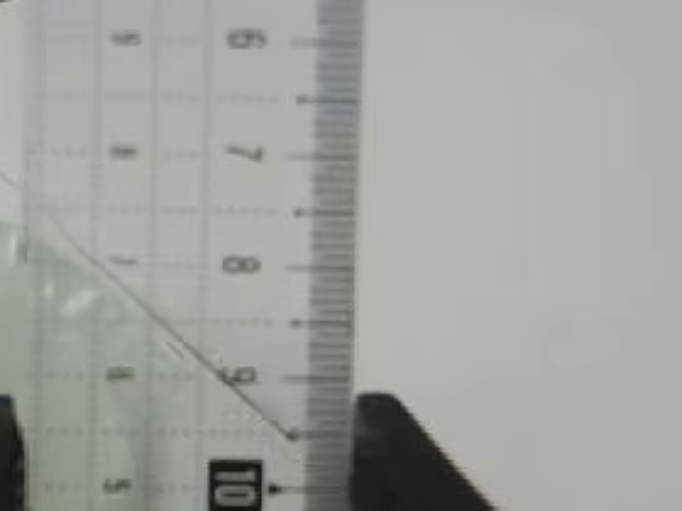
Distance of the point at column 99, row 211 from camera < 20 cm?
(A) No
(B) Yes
(B) Yes

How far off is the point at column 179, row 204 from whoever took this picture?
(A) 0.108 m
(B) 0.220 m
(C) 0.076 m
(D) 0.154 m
(A) 0.108 m

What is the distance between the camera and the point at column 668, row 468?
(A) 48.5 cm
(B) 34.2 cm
(B) 34.2 cm

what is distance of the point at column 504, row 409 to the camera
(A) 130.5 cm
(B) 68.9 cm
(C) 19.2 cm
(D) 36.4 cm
(D) 36.4 cm

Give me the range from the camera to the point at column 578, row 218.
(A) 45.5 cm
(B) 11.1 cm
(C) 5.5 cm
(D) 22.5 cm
(A) 45.5 cm

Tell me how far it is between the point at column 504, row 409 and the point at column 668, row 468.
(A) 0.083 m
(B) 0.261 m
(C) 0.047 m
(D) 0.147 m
(C) 0.047 m

